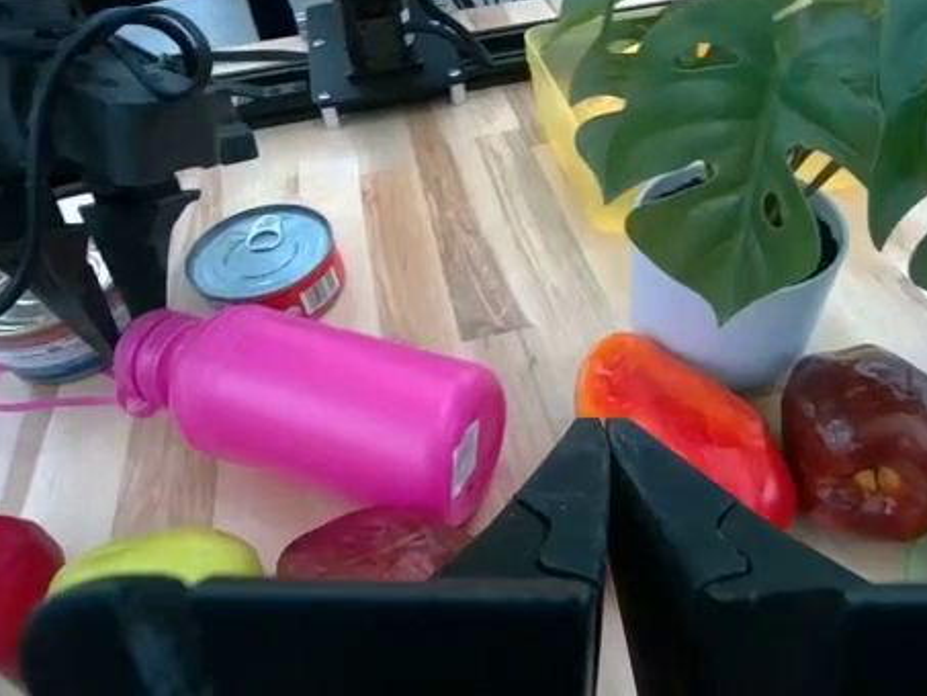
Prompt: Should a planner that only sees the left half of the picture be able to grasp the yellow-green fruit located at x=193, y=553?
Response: Yes

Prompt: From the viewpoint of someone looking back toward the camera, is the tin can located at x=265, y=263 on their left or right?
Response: Right

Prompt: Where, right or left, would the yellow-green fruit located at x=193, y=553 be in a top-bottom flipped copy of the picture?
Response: Left

